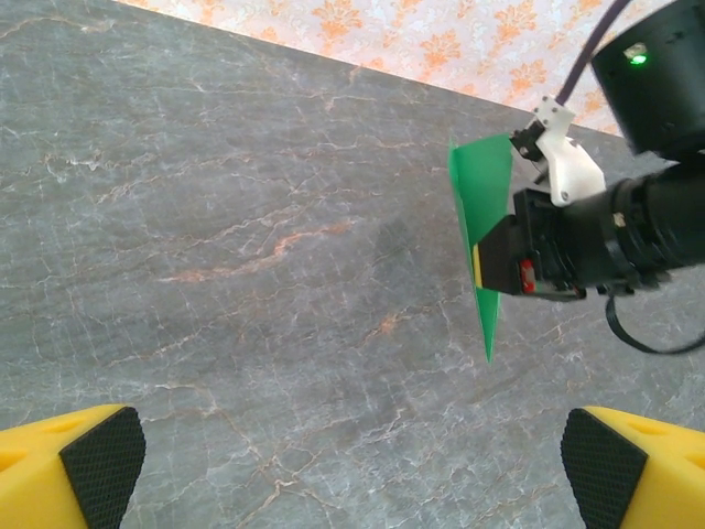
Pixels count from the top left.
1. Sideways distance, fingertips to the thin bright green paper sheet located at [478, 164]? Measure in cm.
10.2 cm to the right to line up with the thin bright green paper sheet located at [478, 164].
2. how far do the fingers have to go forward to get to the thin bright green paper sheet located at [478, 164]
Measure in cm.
Looks like 28.7 cm.
